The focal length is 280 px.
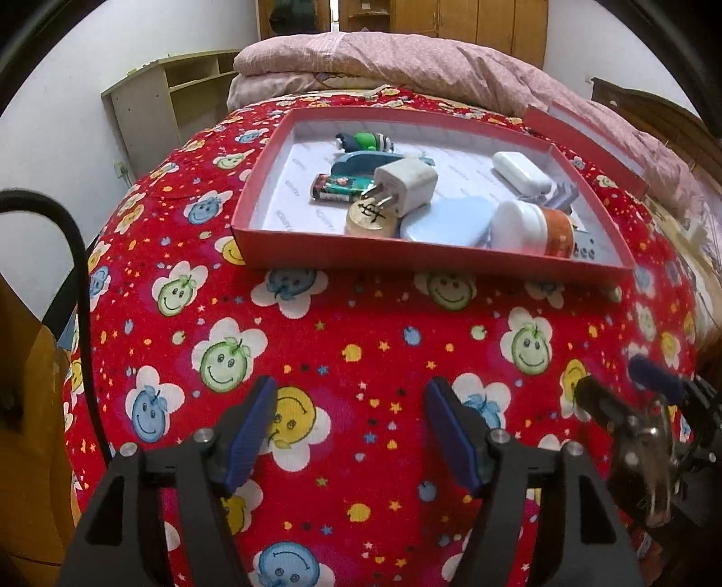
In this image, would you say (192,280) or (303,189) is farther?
(303,189)

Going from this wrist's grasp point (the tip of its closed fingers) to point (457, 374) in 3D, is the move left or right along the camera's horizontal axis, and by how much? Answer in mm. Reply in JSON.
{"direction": "right", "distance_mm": 52}

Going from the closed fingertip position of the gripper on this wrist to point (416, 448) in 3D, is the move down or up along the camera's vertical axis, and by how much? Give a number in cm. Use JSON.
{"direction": "down", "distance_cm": 2.6}

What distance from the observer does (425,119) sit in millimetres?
213

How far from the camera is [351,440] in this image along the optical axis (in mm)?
109

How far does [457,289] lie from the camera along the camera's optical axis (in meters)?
0.144

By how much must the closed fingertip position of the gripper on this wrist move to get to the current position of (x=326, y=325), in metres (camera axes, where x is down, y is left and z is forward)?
(-0.026, 0.011, 0.005)

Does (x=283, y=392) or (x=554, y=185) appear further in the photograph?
(x=554, y=185)

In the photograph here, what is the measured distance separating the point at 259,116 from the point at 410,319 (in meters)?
0.416

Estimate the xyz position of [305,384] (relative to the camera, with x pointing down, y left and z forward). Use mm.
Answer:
(35, 20, 122)

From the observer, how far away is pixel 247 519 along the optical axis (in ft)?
0.292

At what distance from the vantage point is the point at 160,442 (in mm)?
101

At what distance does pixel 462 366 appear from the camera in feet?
0.408

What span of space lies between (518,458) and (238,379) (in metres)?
0.119

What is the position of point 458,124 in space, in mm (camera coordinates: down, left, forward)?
(-179, -107, 212)

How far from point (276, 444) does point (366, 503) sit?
0.047 metres

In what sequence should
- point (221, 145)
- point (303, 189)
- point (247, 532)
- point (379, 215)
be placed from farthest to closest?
1. point (221, 145)
2. point (303, 189)
3. point (379, 215)
4. point (247, 532)

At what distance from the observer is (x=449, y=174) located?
0.655 ft

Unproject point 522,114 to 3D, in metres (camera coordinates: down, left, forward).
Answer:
(-0.537, -0.481, 0.509)

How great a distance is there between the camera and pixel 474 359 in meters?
0.126

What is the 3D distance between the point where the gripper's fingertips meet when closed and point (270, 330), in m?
0.046

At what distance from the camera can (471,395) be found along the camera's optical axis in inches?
4.62

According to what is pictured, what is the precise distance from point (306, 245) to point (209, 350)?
2.87 inches

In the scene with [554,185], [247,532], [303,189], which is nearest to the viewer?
[247,532]

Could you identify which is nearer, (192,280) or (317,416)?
(317,416)

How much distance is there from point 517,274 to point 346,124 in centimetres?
20.0

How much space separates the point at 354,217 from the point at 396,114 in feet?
0.488
